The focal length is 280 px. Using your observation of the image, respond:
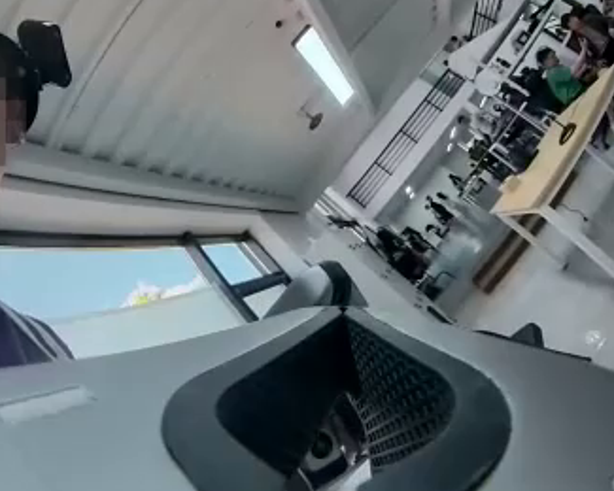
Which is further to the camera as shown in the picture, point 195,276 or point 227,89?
point 195,276

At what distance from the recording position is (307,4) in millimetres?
1558

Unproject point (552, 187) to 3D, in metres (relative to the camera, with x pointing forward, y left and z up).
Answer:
(1.053, -1.150, 0.207)

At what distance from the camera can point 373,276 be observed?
2799mm

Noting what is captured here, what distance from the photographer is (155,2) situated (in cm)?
113.5

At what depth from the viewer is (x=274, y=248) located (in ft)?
10.574

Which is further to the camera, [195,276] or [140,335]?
[195,276]

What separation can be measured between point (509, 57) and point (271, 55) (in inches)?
128.74

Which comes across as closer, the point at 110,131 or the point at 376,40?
the point at 110,131

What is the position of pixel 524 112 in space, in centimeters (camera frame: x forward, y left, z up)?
(289.4, -291.9, 164.1)

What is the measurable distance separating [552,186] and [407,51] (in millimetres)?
3300

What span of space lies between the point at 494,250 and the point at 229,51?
374.5 centimetres

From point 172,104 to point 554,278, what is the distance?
316.7 cm

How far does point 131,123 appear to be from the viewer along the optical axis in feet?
5.472

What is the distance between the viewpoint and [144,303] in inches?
70.49

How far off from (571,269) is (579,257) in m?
0.105

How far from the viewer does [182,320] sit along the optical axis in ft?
6.273

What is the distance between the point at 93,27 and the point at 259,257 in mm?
2507

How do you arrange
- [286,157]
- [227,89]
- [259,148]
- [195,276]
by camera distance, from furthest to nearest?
[286,157] > [259,148] > [195,276] > [227,89]

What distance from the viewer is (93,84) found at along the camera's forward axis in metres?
1.291

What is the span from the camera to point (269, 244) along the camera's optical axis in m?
3.246

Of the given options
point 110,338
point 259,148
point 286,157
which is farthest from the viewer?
point 286,157

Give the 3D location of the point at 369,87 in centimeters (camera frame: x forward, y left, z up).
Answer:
(334.1, -81.0, 206.9)
